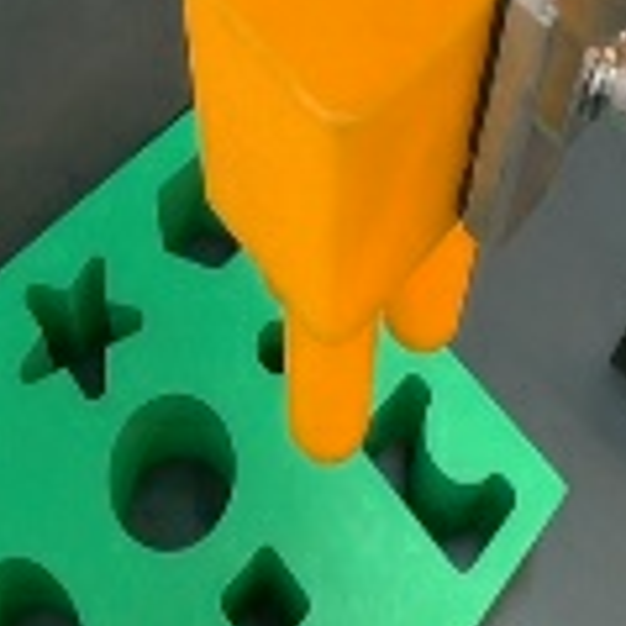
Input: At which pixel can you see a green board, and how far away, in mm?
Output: x=7, y=554, 328 mm
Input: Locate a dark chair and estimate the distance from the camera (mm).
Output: No dark chair in this image.
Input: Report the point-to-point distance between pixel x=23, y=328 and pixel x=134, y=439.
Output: 62 mm.
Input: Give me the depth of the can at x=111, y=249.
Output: No can in this image.
